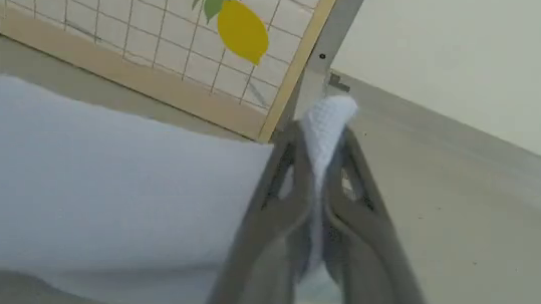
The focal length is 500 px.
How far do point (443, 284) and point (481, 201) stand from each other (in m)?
0.23

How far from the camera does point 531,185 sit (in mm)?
1033

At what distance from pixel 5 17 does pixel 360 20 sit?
585 millimetres

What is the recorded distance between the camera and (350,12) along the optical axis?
0.81m

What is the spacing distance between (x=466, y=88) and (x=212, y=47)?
475mm

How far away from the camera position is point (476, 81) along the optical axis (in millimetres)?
867

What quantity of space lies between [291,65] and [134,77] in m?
0.27

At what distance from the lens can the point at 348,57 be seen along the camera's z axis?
89.9 cm

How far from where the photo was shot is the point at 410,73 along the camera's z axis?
0.89 metres

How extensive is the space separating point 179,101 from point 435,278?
0.50 metres

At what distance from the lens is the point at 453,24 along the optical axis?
2.626 ft

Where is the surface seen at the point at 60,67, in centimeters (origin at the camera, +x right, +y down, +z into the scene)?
(-34.7, -14.1, 83.2)

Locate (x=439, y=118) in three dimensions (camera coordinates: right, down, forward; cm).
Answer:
(34.8, -6.7, 99.5)

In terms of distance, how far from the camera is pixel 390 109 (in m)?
0.99

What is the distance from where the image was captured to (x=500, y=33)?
790mm

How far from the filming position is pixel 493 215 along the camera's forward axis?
93.8cm

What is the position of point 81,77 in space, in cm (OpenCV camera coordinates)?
(-31.1, -12.4, 83.0)
